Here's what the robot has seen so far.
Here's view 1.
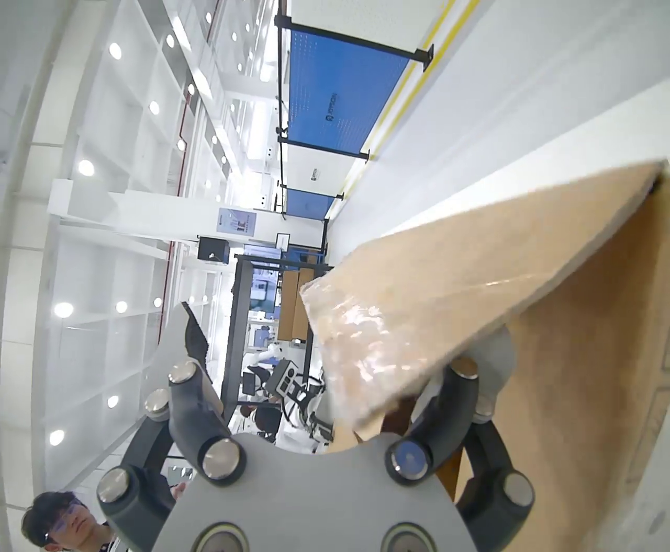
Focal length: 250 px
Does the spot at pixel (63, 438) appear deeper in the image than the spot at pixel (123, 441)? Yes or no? No
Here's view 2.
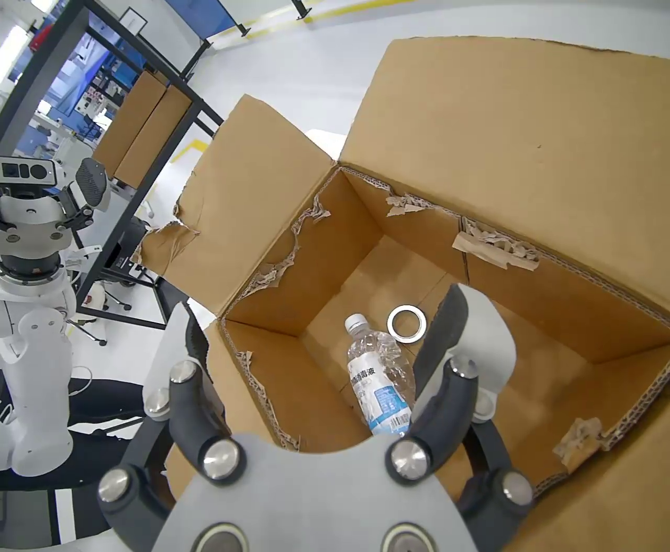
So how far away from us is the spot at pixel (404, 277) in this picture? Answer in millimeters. 360 millimeters
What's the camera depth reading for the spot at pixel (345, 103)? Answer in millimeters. 1503 millimeters
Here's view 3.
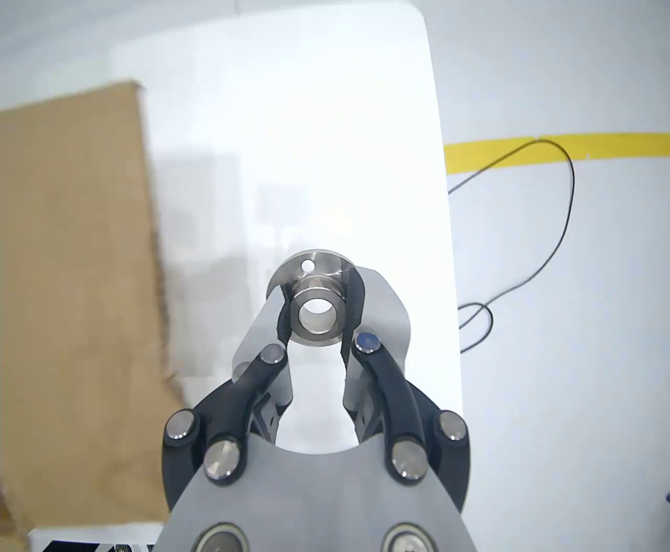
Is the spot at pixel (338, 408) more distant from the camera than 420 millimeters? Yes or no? No
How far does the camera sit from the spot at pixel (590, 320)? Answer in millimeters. 885 millimeters
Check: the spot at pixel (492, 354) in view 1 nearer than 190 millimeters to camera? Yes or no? Yes
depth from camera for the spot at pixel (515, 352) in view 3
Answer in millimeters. 881 millimeters
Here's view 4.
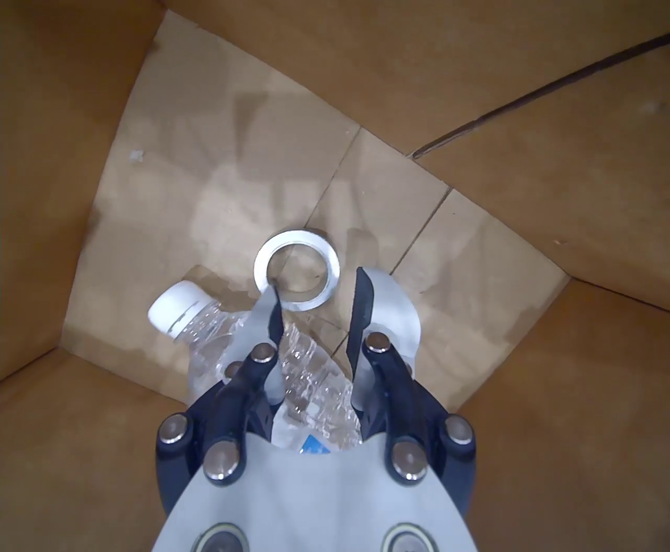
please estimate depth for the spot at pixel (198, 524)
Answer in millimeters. 50 millimeters
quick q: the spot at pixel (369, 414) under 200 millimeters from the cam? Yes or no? Yes
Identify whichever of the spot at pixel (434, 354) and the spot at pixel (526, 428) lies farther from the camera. The spot at pixel (434, 354)
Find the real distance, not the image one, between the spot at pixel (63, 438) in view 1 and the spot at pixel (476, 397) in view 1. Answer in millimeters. 5206 millimeters
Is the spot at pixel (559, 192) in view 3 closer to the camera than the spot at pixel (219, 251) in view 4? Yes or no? No
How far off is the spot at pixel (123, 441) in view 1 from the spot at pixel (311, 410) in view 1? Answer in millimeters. 5691 millimeters
